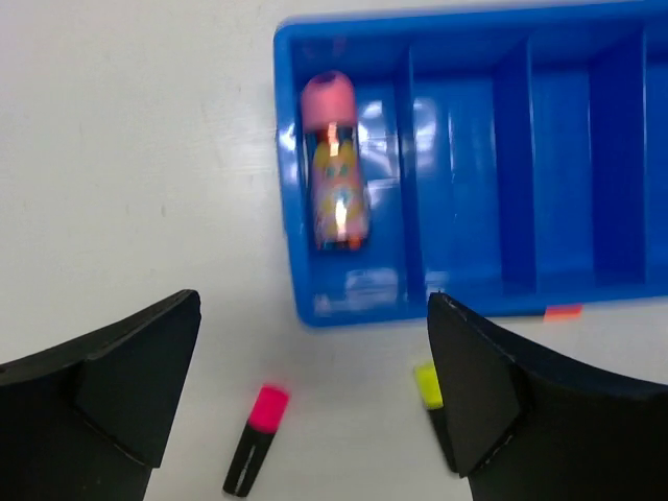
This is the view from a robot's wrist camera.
viewer distance to the blue tray at 564,179: 34.4 centimeters
lens-to-glue stick at 334,172 distance: 29.8 centimeters
measured depth of the spot at 115,249: 34.8 centimeters
true distance the spot at 518,36 to the glue stick at 334,172: 15.4 centimeters
depth at the spot at 455,415: 11.5 centimeters
the spot at 194,427 range from camera: 36.4 centimeters
shallower of the spot at 478,483 and the spot at 92,218: the spot at 478,483
